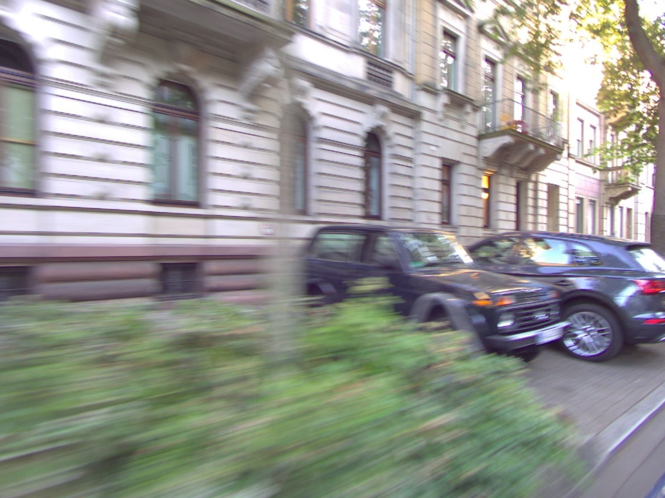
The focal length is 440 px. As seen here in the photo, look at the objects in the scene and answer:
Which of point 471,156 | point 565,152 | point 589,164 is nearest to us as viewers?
point 471,156

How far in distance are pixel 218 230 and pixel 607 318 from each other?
20.7ft

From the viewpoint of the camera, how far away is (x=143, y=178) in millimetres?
7220

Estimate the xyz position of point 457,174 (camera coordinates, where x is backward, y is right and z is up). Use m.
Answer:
(-13.43, 3.85, 2.20)

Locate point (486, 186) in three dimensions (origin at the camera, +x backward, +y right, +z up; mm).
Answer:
(-15098, 5300, 2060)

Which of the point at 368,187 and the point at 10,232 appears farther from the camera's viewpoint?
the point at 368,187

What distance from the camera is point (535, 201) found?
1684 cm

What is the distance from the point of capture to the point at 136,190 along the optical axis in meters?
7.19

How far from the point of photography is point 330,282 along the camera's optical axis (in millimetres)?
5952

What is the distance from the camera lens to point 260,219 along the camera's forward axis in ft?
28.9

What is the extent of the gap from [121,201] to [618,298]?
7274mm

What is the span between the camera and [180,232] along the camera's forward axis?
7.75 metres

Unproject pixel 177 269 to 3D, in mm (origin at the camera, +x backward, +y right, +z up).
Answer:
(-8008, -2827, -358)

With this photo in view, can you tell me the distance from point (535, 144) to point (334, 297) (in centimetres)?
1220

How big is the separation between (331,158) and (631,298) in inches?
253

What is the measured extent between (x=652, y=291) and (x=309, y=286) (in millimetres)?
4404

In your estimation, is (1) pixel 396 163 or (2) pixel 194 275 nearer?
(2) pixel 194 275

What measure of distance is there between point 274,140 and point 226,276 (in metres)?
6.10

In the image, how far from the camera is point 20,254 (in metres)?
6.15

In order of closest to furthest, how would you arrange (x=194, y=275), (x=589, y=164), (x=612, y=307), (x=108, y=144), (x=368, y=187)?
1. (x=612, y=307)
2. (x=108, y=144)
3. (x=194, y=275)
4. (x=368, y=187)
5. (x=589, y=164)

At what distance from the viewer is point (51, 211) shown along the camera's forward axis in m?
6.42

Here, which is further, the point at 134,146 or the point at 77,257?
the point at 134,146

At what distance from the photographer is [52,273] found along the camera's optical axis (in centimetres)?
634
